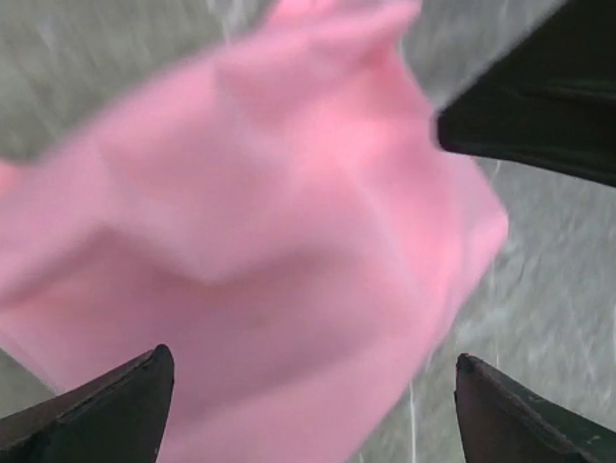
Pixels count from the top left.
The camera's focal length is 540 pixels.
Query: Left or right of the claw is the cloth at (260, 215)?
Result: left
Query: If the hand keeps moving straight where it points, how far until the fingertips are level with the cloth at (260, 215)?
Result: 9.6 centimeters forward.
